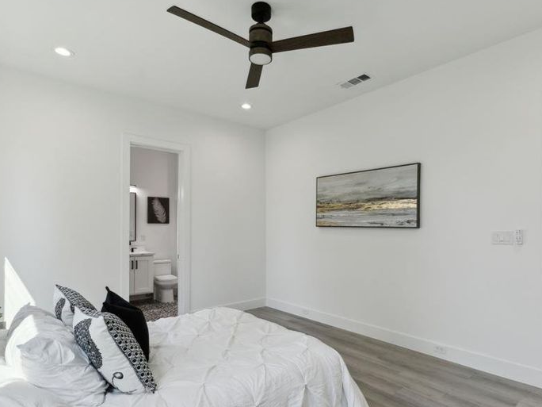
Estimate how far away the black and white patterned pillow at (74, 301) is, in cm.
202.7
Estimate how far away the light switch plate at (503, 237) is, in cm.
300.8
